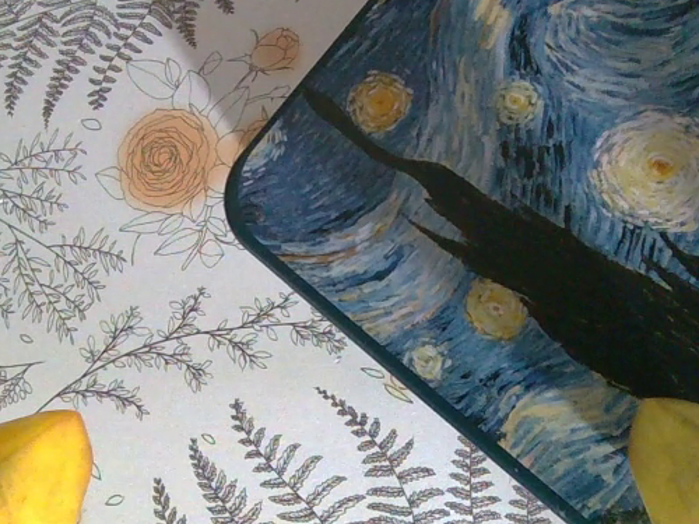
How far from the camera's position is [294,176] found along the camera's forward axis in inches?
5.33

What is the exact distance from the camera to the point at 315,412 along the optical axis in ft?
0.59

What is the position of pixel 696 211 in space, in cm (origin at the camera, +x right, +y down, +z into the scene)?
(7.6, -1.1, 11.7)

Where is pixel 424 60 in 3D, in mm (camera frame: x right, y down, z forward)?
(18, -49, 130)

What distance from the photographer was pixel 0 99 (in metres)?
0.22

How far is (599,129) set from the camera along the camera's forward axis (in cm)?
12.2

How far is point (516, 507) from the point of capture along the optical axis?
0.545 feet

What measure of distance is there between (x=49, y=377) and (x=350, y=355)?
0.11m

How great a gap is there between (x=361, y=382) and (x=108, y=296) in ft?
0.32

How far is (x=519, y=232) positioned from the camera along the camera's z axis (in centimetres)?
12.3

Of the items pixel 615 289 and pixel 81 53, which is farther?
pixel 81 53

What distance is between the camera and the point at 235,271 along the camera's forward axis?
0.627 ft

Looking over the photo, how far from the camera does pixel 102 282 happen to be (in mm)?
199

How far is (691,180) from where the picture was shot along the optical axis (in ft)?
0.39

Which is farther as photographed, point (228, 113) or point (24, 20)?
point (24, 20)

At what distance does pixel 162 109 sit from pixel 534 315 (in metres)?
0.16

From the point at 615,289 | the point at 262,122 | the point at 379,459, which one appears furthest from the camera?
the point at 262,122

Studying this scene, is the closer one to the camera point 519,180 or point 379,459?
point 519,180

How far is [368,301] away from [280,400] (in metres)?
0.07

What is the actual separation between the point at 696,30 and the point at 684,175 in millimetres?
34

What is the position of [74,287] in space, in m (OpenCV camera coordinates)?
(-0.102, 0.009, 0.201)

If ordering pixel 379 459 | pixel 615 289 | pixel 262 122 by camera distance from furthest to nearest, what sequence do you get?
pixel 262 122 → pixel 379 459 → pixel 615 289

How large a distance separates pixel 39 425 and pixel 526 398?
94mm
